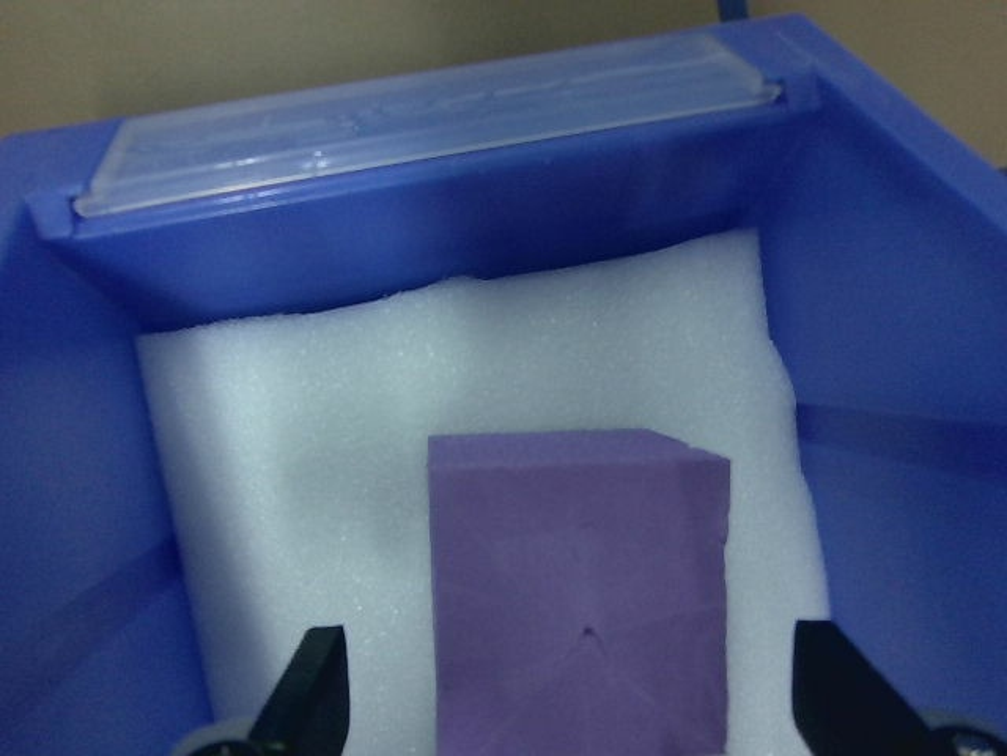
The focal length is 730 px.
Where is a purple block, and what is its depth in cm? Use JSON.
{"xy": [578, 542], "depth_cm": 13.7}
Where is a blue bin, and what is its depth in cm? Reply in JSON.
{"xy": [878, 216], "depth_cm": 15.5}
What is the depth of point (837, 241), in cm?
17.1
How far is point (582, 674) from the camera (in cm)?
13.8
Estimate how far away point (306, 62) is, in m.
0.223
